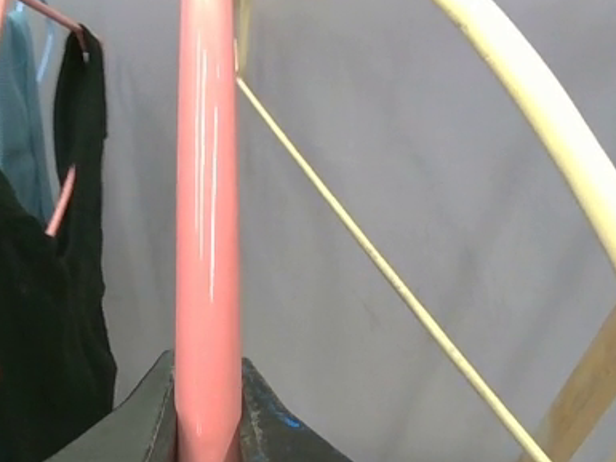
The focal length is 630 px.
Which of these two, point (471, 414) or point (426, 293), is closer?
point (426, 293)

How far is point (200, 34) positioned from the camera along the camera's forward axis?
5.26 inches

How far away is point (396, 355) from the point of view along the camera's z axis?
23.21 inches

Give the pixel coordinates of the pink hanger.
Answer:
[207,223]

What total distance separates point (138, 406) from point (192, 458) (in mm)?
13

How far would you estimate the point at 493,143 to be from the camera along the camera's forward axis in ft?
1.552

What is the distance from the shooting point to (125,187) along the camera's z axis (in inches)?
20.23

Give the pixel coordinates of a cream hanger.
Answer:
(548,143)

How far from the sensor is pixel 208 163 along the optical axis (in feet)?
0.391

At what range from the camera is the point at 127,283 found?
573 mm

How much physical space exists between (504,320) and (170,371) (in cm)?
47.8

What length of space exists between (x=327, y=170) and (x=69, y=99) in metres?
0.213

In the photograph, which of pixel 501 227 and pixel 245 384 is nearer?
pixel 245 384

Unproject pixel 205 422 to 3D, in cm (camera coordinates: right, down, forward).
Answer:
(-1.7, 3.1, 10.0)

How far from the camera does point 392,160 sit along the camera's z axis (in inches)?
19.14

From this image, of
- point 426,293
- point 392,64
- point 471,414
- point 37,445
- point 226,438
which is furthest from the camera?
point 471,414

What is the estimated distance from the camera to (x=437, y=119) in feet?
1.533

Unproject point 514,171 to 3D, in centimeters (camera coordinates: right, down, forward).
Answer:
(14.7, -4.1, 48.4)
